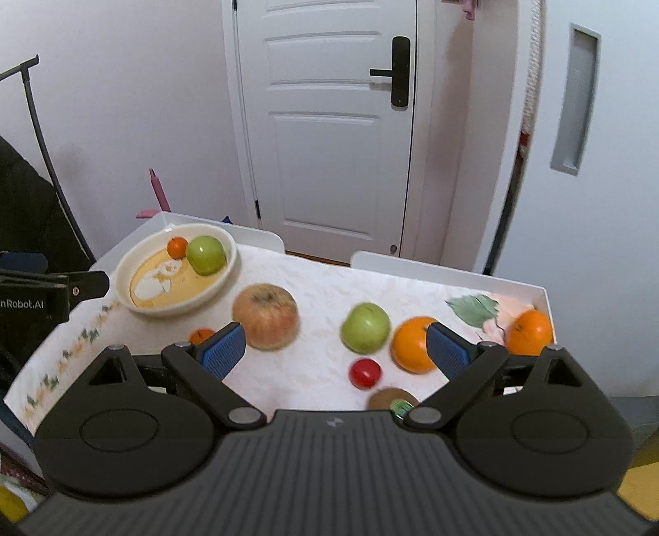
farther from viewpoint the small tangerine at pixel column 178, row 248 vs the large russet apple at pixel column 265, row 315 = small tangerine
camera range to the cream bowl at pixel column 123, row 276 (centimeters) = 39.0
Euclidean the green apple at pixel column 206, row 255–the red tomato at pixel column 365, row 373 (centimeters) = 26.3
